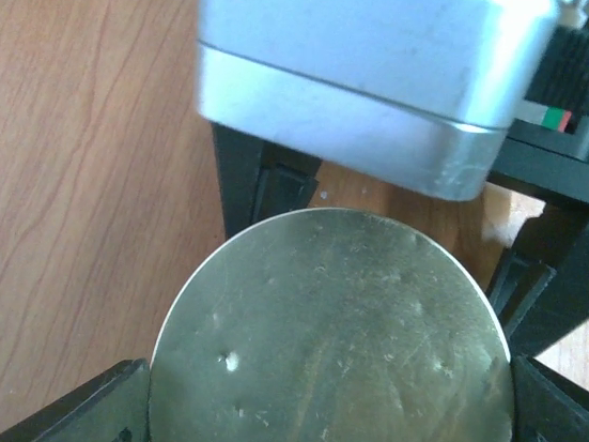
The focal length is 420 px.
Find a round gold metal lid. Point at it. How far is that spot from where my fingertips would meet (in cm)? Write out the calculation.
Where the fingertips would meet: pixel (328, 387), depth ≈ 9.5 cm
Round gold metal lid: pixel (332, 356), depth ≈ 9.3 cm
Ahead = object depth − fingertip depth = 9.3 − 9.5 = -0.2 cm
Right of the fingertips ≈ 0.1 cm
Down from the fingertips ≈ -0.8 cm
Total distance = √(ahead² + right² + down²) = √((-0.2)² + 0.1² + (-0.8)²) = 0.8 cm
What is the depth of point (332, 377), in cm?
9.2
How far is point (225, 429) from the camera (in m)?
0.091
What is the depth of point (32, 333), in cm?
16.0
